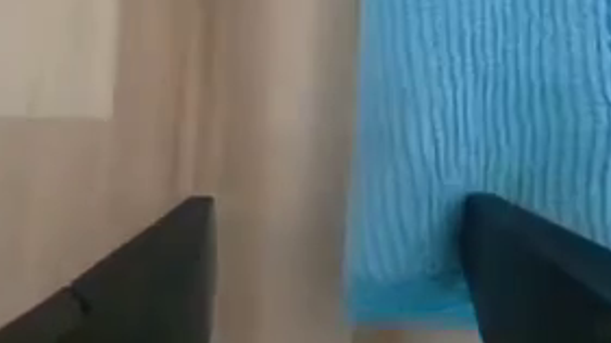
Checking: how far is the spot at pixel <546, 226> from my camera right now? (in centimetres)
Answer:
9 centimetres
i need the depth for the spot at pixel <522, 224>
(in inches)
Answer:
4 inches
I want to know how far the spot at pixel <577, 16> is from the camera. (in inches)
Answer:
5 inches
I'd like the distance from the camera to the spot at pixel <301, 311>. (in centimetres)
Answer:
12 centimetres
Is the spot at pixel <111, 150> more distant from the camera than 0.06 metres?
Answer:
Yes
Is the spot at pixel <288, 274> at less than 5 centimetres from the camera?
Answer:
No
